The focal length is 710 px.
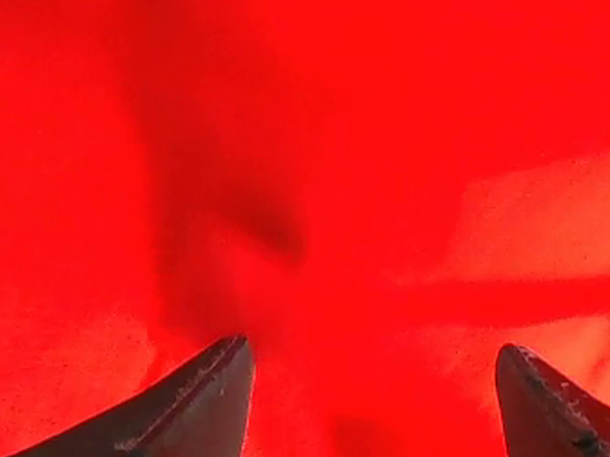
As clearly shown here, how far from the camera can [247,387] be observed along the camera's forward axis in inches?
5.68

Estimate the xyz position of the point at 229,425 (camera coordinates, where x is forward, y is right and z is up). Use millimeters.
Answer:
(126, -13, -35)

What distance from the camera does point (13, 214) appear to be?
6.19 inches

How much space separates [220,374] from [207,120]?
59 millimetres

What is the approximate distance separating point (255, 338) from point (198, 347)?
14 mm

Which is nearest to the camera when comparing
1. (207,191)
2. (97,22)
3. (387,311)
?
(97,22)

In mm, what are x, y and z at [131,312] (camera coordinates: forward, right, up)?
(175, -41, -21)

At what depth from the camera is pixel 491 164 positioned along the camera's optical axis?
0.168 m

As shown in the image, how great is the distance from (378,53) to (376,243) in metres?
0.047

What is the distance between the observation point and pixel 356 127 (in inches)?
6.27

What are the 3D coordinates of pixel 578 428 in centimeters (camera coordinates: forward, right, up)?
(9.1, 3.7, -2.7)

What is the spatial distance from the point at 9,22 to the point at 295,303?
87 mm

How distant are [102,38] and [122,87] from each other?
0.010 meters

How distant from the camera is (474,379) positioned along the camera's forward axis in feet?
0.655

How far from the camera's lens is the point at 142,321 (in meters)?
0.176

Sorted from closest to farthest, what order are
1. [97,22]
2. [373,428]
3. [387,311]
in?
1. [97,22]
2. [387,311]
3. [373,428]

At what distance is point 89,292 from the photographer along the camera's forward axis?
170mm

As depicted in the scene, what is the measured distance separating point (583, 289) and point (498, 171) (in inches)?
1.96

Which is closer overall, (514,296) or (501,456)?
(514,296)

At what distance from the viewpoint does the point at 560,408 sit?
3.89 inches

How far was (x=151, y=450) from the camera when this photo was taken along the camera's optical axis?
8.6cm

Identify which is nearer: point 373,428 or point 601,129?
point 601,129
